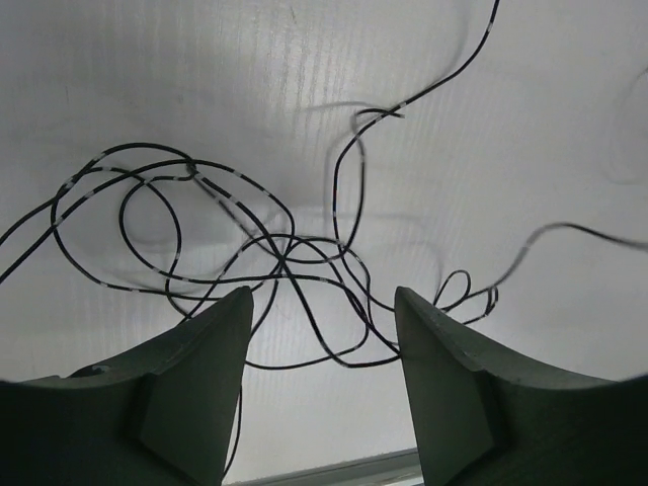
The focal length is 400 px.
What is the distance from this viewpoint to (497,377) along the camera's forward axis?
6.5 centimetres

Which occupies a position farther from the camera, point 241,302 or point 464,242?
point 464,242

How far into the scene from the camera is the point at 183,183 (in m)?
0.157

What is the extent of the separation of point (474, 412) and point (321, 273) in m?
0.134

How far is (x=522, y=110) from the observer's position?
7.27 inches

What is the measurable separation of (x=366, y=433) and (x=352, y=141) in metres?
0.208

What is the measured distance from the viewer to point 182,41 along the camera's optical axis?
0.134 m

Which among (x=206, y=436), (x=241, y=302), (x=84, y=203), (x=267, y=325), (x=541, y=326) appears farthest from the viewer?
(x=541, y=326)

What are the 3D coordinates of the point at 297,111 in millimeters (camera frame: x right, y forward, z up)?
(-6, 156, 57)

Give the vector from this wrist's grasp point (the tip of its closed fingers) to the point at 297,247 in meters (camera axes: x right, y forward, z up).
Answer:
(-0.005, 0.037, 0.020)

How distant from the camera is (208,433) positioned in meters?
0.095

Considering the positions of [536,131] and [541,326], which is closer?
[536,131]

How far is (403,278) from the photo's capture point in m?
0.215

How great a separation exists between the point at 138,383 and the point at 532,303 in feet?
0.858

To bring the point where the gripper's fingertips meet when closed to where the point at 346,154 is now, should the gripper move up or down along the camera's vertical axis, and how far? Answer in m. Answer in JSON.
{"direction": "up", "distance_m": 0.061}

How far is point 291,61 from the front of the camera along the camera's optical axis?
0.146 metres

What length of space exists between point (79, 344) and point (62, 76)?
11.6 cm

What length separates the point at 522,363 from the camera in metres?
0.075

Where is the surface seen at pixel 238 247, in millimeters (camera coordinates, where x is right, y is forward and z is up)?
(-33, 178, 3)

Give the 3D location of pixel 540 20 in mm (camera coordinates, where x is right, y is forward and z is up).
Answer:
(100, 166, 102)

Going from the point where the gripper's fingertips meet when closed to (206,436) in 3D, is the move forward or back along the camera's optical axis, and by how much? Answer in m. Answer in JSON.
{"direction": "back", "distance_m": 0.055}

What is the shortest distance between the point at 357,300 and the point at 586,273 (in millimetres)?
170

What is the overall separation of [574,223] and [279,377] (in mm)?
199

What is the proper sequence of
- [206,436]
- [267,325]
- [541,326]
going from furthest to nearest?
[541,326] > [267,325] > [206,436]

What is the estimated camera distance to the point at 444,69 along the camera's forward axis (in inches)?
6.47

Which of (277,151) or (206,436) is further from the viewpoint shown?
(277,151)

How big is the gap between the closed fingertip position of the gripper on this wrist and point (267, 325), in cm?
6.2
